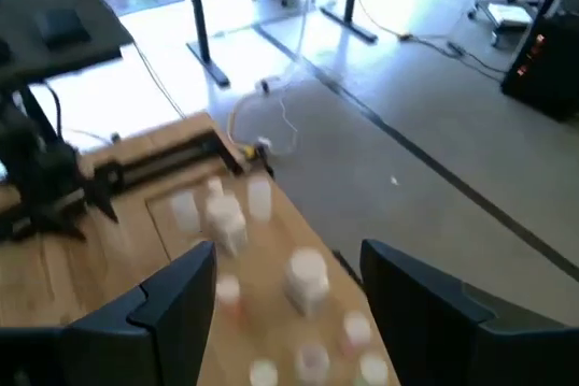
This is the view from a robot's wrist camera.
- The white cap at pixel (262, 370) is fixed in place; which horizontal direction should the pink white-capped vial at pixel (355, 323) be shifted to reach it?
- Left
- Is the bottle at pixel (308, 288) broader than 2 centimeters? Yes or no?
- Yes
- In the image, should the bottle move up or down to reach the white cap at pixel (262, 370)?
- Down
